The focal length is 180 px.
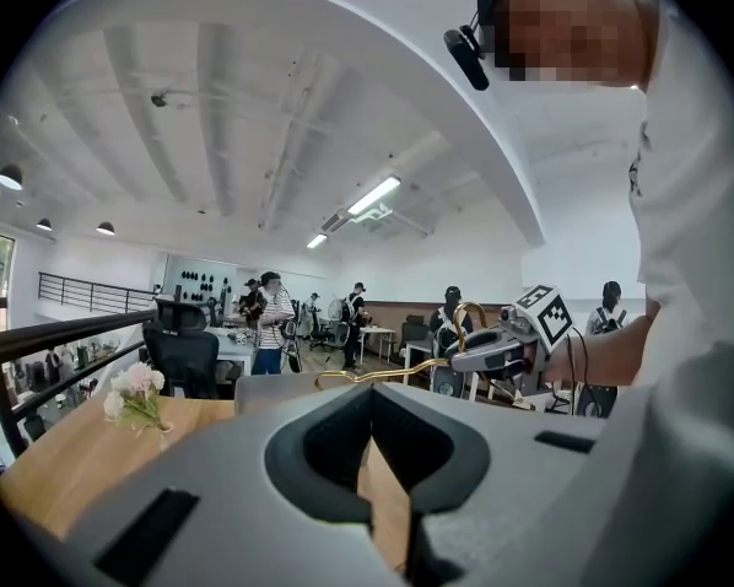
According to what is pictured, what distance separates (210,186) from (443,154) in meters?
4.822

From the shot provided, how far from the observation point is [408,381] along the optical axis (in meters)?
2.830

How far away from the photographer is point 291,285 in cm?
543.0

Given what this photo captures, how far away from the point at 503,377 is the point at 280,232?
6.160 meters

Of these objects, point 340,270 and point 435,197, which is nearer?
point 435,197

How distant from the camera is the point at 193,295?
500.4cm

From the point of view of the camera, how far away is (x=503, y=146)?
83.5 cm

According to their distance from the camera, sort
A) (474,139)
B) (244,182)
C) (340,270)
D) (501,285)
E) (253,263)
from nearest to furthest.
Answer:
(474,139), (501,285), (244,182), (253,263), (340,270)

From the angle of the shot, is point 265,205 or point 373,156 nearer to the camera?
point 373,156

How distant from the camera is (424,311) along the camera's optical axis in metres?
3.493

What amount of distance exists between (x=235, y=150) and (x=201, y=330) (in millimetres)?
3319

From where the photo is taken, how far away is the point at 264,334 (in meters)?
1.665

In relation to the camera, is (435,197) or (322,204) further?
(322,204)

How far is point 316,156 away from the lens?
2.478 meters

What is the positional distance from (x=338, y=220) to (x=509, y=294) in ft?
10.407

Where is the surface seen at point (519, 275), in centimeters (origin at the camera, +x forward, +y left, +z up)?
(213.8, -210.9, 24.9)

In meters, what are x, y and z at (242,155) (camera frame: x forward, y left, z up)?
(2.418, 2.163, 2.423)

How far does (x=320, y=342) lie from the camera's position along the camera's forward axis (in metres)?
4.928

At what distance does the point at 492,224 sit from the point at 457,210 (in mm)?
750

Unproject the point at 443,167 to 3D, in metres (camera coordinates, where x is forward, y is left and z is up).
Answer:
(2.219, -1.084, 1.778)

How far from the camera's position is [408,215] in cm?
359.6

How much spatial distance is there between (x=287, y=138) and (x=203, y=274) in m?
5.787

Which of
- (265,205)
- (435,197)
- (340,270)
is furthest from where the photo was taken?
(340,270)
